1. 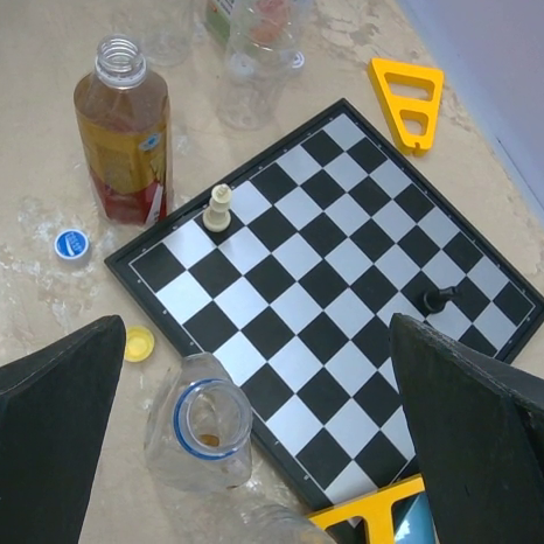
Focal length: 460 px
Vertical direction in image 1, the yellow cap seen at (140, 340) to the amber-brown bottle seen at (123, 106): up.
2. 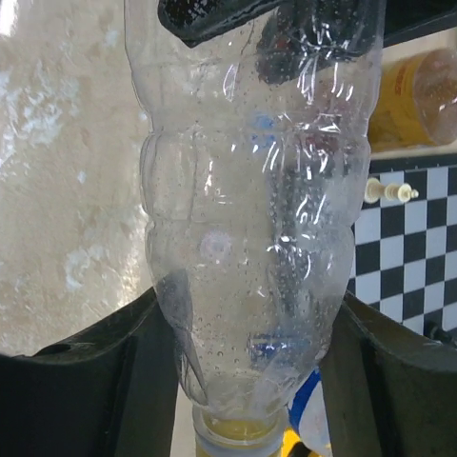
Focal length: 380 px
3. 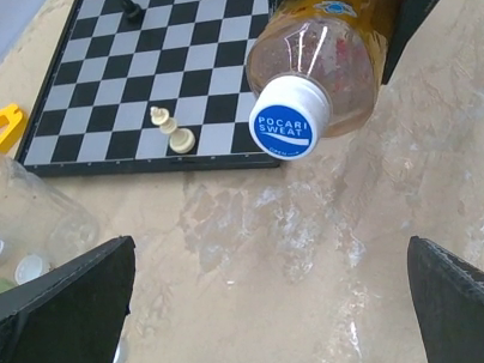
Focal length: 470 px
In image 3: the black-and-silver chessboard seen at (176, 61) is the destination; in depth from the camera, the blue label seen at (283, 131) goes farther
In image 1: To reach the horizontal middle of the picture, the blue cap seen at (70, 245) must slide right.
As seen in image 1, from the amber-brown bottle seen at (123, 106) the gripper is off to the right.
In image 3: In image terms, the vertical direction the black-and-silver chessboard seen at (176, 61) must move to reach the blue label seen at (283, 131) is down.
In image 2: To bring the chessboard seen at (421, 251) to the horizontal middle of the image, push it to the left.
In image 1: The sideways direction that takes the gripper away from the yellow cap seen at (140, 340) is right.
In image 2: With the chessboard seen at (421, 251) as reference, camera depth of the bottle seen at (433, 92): closer.
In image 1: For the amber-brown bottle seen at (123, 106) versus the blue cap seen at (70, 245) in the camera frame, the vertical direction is up.
